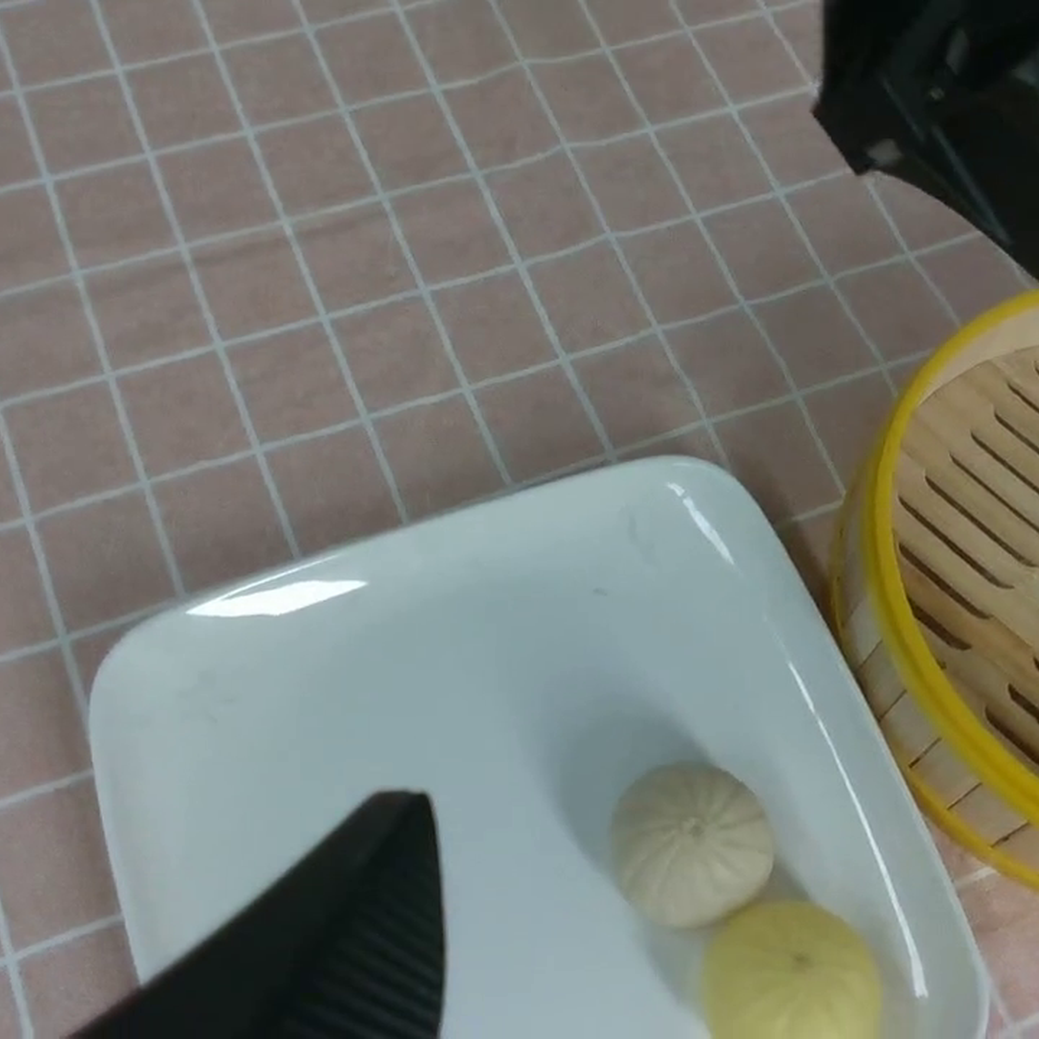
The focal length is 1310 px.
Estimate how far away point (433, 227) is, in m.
0.54
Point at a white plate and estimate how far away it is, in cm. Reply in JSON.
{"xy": [397, 678], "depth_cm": 45.0}
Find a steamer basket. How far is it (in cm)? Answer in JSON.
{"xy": [899, 634], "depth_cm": 41.8}
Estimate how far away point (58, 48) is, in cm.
55.4
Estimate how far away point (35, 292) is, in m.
0.50
